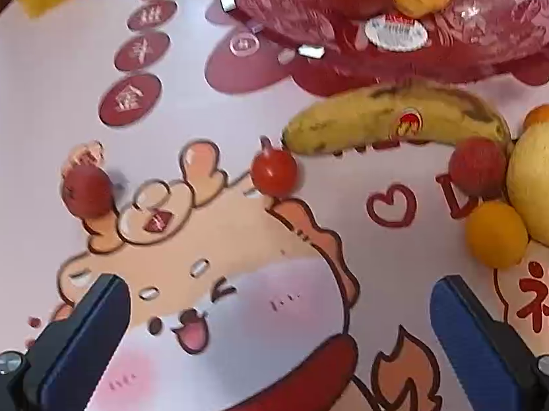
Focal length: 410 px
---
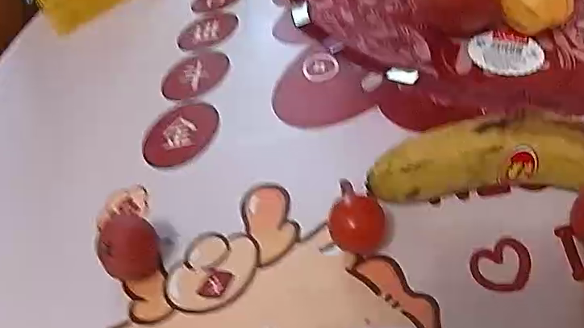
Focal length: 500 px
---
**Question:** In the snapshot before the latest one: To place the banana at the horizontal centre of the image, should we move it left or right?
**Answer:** left

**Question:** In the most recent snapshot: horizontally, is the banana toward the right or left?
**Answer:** right

